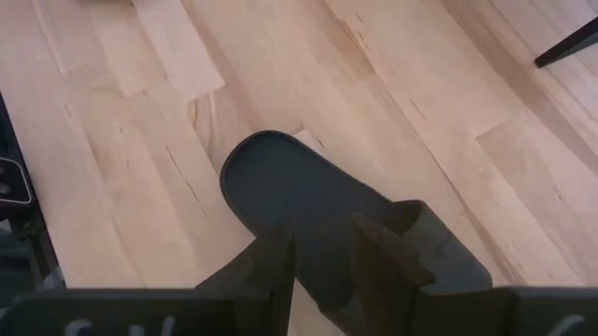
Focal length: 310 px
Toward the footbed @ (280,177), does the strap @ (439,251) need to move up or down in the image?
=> up
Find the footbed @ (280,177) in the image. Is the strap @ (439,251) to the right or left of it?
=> right
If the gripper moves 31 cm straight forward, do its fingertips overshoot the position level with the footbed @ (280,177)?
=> yes
